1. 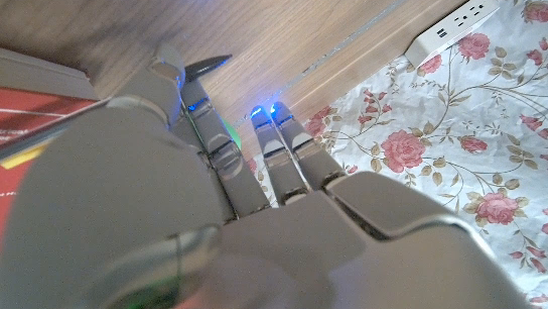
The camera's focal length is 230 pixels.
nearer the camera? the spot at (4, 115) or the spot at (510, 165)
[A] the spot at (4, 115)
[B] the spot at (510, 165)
[A]
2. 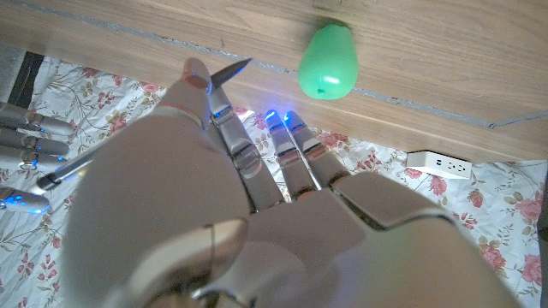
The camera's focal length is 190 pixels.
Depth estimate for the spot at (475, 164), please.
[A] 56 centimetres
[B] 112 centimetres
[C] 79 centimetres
[A]
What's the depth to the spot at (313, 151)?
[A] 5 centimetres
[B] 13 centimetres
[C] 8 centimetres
[B]
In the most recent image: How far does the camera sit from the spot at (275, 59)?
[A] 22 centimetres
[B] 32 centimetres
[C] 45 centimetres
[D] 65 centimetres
[B]
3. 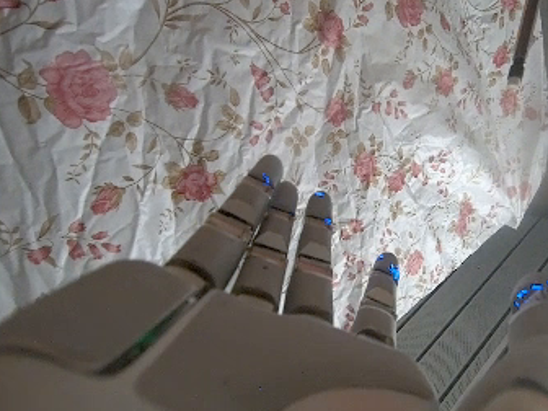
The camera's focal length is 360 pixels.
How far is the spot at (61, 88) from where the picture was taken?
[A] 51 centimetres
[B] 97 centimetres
[A]
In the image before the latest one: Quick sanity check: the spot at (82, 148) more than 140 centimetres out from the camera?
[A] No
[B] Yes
[A]
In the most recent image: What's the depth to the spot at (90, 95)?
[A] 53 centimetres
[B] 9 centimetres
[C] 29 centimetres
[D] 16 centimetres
[A]
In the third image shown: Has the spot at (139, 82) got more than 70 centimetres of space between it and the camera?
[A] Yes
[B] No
[B]
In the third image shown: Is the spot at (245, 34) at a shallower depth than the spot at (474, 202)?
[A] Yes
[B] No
[A]
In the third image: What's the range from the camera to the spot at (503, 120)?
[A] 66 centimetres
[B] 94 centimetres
[B]
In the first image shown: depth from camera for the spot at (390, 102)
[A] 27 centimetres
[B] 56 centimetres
[B]
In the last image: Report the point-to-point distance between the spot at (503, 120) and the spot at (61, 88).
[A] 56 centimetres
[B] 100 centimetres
[B]
